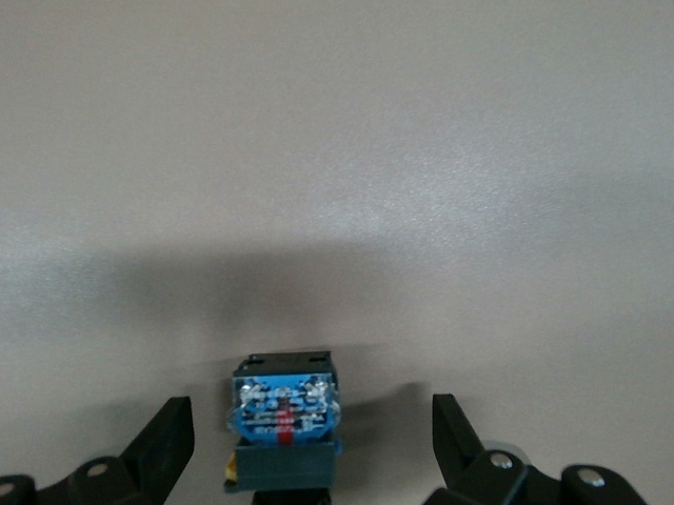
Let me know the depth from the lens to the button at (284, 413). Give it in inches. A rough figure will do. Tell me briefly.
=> The depth is 5in.
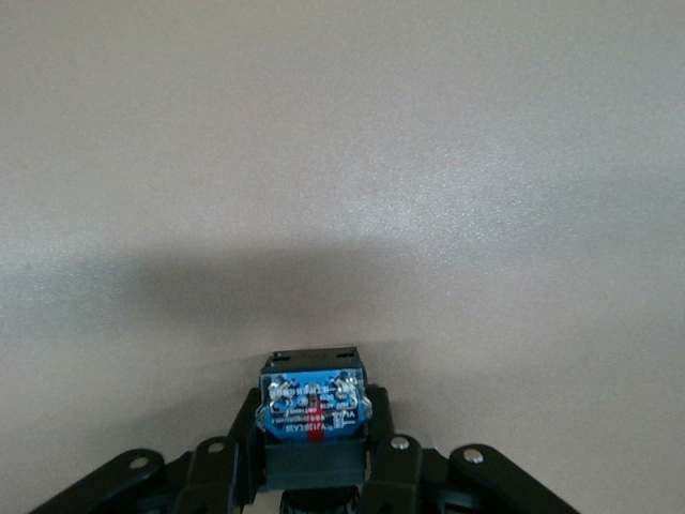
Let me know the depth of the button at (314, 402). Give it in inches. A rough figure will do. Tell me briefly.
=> The depth is 5in.
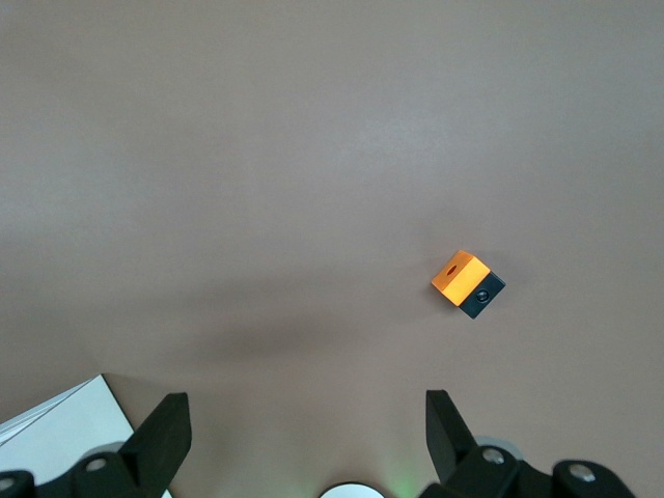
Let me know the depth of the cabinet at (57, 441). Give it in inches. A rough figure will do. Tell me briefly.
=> The depth is 22in.
